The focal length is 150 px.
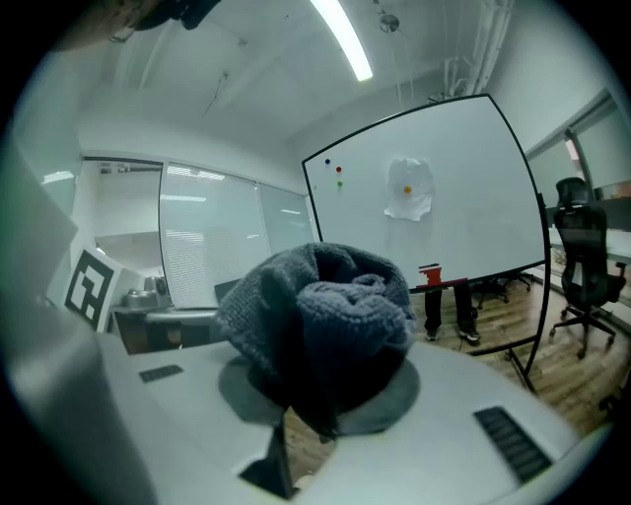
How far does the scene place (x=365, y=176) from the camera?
71.7 centimetres

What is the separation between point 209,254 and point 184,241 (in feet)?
1.001

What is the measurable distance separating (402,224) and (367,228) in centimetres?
17.8

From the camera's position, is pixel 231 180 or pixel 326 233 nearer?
pixel 326 233

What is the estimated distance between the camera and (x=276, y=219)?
2.419 metres

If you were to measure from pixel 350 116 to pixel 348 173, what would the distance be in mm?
2675

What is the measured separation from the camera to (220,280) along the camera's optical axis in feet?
4.862

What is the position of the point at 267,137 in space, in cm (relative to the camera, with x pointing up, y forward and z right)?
(222.1, 237.8, -103.7)

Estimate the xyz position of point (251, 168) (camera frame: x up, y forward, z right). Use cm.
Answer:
(132.8, 205.0, -109.6)

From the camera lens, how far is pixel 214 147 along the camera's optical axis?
150.6 centimetres

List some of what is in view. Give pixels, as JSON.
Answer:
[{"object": "cloth", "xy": [324, 306]}]

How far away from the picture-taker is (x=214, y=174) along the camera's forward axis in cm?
153.9

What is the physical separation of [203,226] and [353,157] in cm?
166.3

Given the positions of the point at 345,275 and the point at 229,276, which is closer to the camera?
the point at 345,275

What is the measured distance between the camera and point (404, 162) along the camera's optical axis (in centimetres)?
59.7

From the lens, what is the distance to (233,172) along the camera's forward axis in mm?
1744

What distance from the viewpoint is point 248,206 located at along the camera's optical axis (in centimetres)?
197.8

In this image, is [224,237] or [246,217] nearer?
[224,237]
